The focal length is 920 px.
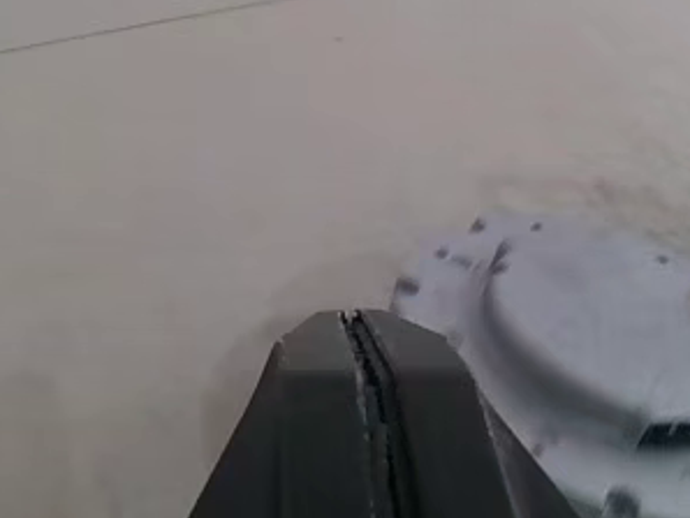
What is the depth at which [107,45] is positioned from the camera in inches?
12.64

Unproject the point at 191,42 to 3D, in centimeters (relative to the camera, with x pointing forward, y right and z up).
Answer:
(34.0, -5.8, 8.1)

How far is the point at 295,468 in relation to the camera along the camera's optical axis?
6.5 centimetres

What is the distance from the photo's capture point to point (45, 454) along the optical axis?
0.190m

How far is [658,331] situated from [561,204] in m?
0.138

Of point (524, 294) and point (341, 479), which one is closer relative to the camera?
point (341, 479)

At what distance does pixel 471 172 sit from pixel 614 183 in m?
0.063

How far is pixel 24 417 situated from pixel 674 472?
0.136 metres

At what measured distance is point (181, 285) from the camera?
241 millimetres

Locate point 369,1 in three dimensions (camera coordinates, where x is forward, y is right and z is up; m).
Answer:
(0.420, 0.011, 0.118)

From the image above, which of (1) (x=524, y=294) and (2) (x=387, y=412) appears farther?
(1) (x=524, y=294)

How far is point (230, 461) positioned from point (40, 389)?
146 mm

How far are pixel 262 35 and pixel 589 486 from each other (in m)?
0.240

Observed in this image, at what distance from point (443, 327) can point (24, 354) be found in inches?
3.79

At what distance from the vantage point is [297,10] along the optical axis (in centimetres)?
38.8

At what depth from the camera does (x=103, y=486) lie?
0.617 feet

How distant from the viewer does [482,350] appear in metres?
0.196

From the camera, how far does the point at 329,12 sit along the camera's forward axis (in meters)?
0.396

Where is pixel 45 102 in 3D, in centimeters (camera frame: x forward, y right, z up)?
(28.5, -9.6, 5.0)

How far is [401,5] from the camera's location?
42.6 cm
